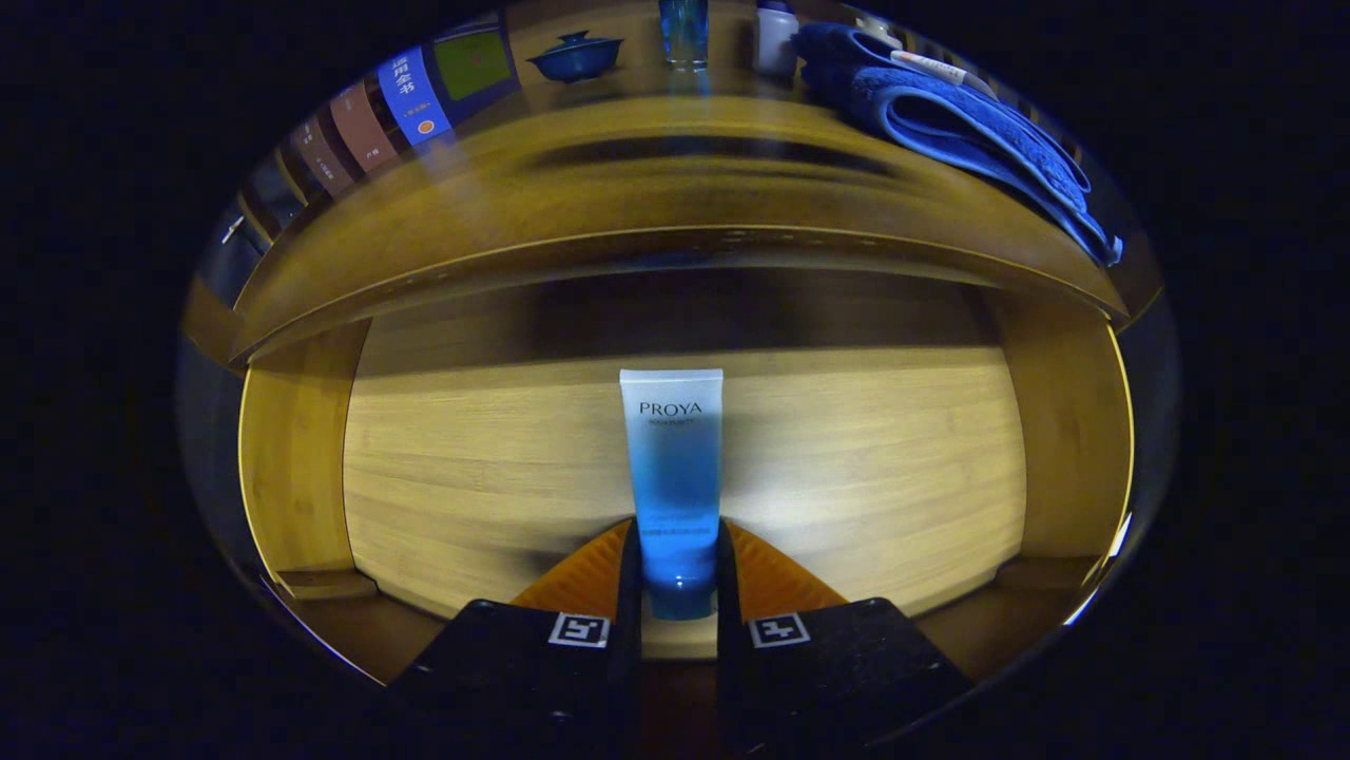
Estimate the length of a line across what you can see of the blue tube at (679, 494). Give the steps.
True size ~ 3.1 cm
Endpoints: (634, 494), (719, 494)
Apparent size = 719 - 634 = 85 px
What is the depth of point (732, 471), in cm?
15.3
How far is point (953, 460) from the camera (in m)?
0.145
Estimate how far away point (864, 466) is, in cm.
14.9
